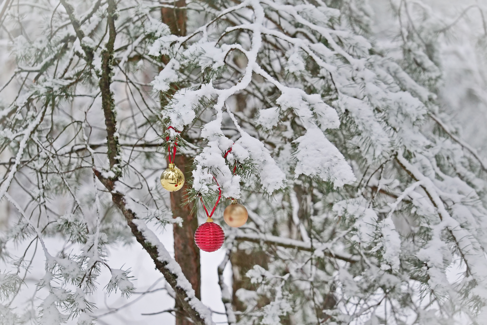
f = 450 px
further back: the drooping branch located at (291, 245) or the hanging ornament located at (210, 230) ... the drooping branch
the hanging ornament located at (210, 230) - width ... 0.05 meters
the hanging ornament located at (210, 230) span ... 0.14 meters
